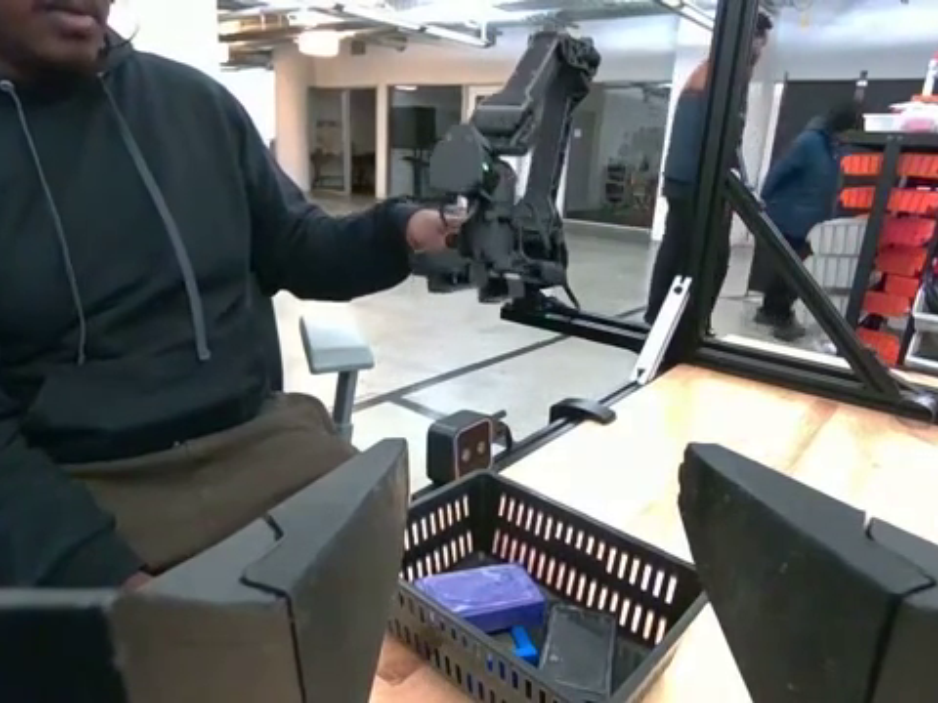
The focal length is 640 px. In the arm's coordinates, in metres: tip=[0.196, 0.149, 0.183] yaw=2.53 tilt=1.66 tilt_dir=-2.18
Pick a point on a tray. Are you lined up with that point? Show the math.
Tray: pixel (479, 524)
Spot straight below the gripper: below the image
Gap right in the image ≈ -0.002 m
Gap up in the image ≈ 0.245 m
Image right, in the arm's axes = (cos(yaw), sin(yaw)) = (cos(2.53), sin(2.53)) = (-0.819, 0.574)
Image up, in the arm's axes = (-sin(yaw), cos(yaw)) = (-0.574, -0.819)
Move = gap right × image right + gap up × image up = -0.002 × (-0.819, 0.574) + 0.245 × (-0.574, -0.819) = (-0.139, -0.202) m
New position = tip + move = (0.196, 0.149) + (-0.139, -0.202) = (0.057, -0.053) m
Length of the move = √((-0.139)² + (-0.202)²) = 0.245 m
Lined up (within 0.02 m)? 0.245 ≥ 0.02, so no
